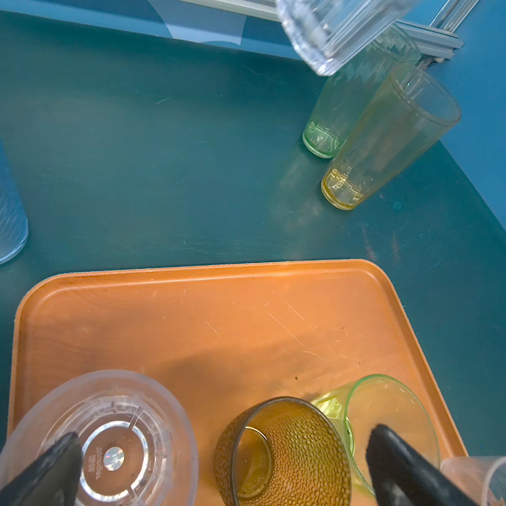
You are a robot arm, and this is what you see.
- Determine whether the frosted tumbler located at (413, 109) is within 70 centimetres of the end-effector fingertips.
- yep
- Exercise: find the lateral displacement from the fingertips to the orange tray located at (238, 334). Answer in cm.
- 1.7 centimetres right
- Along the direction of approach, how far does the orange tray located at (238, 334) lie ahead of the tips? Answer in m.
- roughly 0.151 metres
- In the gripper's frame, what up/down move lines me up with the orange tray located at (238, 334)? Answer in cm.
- 7.2 centimetres down
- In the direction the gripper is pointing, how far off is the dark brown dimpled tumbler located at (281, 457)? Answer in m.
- roughly 0.073 metres
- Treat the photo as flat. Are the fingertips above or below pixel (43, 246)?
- below
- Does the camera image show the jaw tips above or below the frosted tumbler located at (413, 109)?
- below
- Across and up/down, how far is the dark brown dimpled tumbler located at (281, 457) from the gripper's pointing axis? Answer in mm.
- 45 millimetres right, then 120 millimetres down
